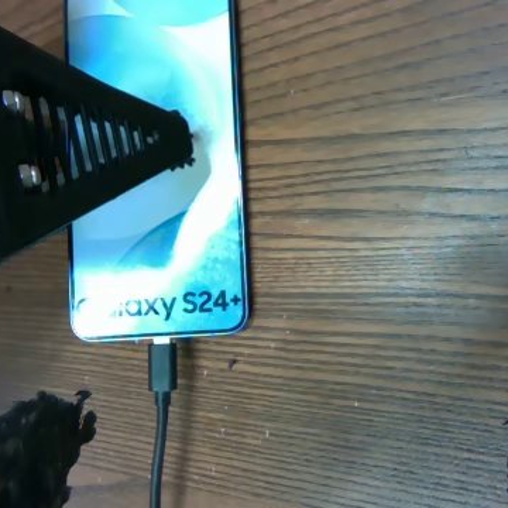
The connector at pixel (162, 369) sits thirteen centimetres from the gripper's fingertips.
